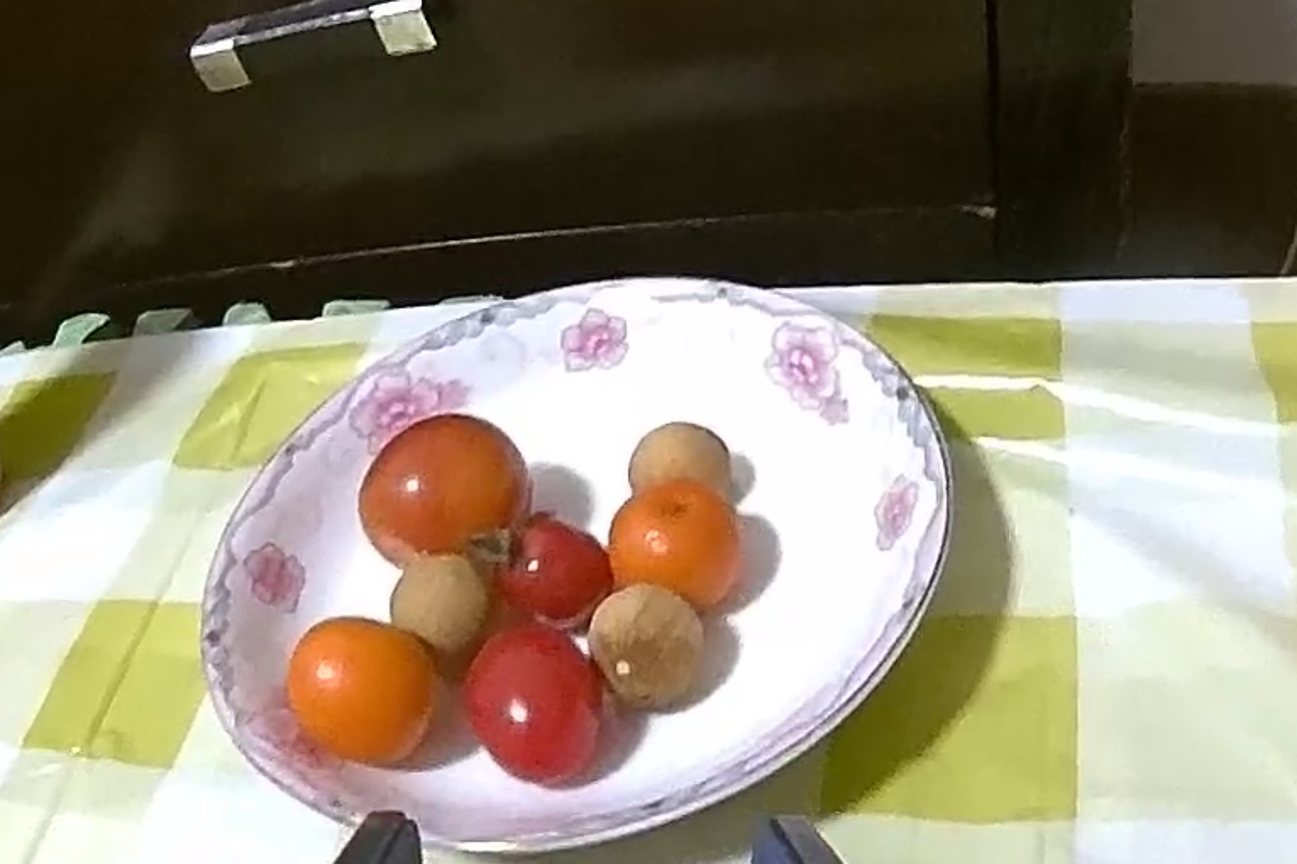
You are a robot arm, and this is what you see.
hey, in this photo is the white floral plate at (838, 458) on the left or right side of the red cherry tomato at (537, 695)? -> Right.
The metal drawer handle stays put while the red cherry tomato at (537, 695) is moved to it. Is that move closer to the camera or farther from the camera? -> Farther.
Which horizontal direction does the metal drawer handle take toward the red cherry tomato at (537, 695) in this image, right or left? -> Right.
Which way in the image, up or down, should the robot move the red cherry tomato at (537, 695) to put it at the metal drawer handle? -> Up.
